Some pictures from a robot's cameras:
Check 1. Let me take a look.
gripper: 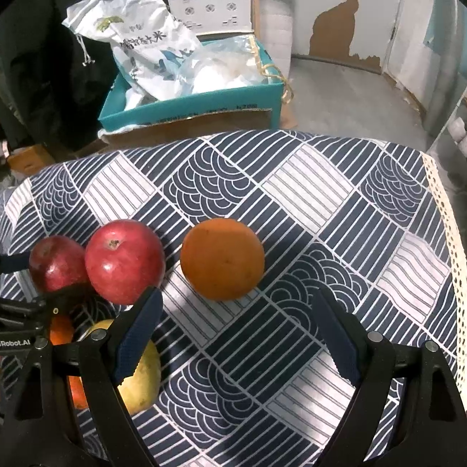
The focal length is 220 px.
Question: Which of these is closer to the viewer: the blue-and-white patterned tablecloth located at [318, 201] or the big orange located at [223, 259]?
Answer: the big orange

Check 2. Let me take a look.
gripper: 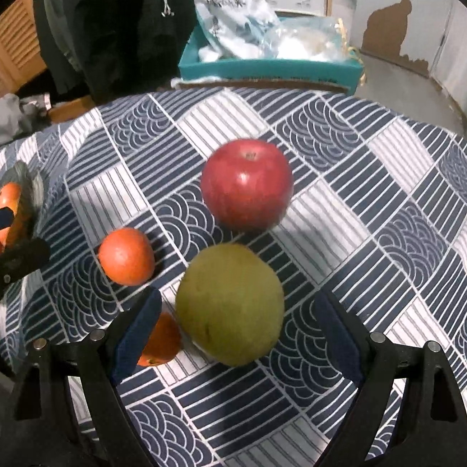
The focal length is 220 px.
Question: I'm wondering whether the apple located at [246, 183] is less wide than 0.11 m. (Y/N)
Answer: Y

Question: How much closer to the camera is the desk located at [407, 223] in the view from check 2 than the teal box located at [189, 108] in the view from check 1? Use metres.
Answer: 0.167 m

